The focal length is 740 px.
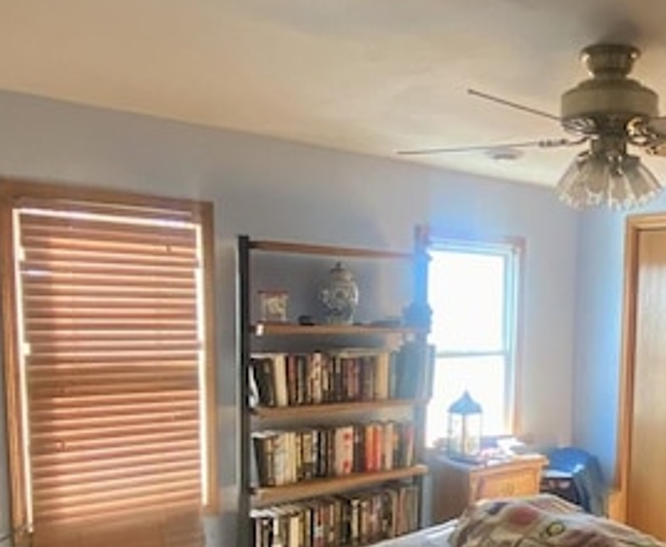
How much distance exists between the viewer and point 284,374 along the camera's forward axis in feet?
11.1

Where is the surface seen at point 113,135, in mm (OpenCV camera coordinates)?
(-831, -530, 3198)

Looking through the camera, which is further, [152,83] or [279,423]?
[279,423]

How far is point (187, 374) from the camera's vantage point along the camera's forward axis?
132 inches

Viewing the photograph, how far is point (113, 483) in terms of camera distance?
3181 mm

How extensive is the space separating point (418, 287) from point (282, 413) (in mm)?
997

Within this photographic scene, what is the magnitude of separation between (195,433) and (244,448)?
9.2 inches

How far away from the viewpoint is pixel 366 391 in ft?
11.9

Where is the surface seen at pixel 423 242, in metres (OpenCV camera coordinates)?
(0.50, -0.16, 3.92)

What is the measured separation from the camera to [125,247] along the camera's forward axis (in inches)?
127

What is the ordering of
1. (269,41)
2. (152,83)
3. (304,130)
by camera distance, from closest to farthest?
(269,41), (152,83), (304,130)

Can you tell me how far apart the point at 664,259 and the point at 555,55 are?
2.53m

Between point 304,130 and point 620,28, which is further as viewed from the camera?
point 304,130

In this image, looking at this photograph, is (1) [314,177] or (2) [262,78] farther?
(1) [314,177]

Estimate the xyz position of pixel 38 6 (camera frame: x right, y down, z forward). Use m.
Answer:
(-0.72, -0.67, 2.12)

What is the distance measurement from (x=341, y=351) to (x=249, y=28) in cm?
181

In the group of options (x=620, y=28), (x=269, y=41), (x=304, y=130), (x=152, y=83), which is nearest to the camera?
(x=620, y=28)

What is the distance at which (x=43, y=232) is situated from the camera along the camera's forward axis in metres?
3.07

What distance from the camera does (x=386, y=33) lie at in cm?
207

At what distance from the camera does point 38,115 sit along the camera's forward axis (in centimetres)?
307

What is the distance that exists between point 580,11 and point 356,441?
7.74 ft

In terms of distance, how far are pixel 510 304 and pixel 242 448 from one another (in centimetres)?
199

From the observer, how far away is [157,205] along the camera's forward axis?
10.7 ft
